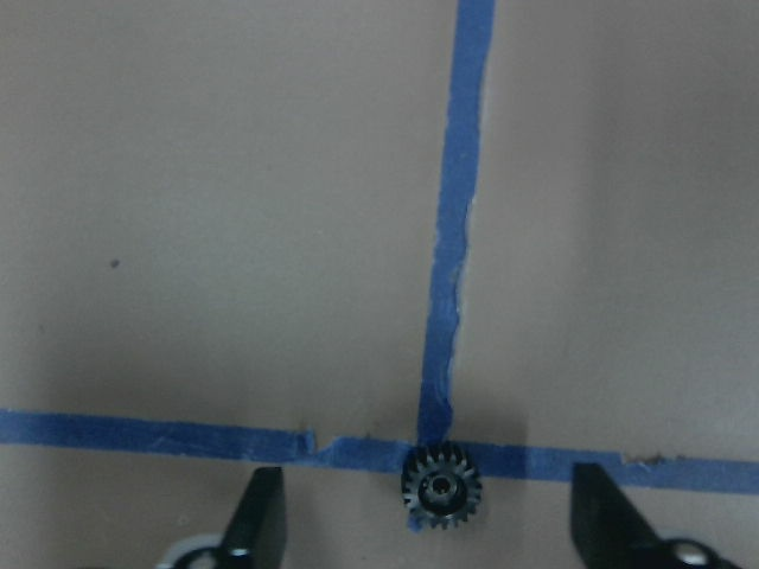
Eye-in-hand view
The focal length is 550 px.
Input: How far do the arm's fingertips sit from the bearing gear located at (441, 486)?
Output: 0.008 metres
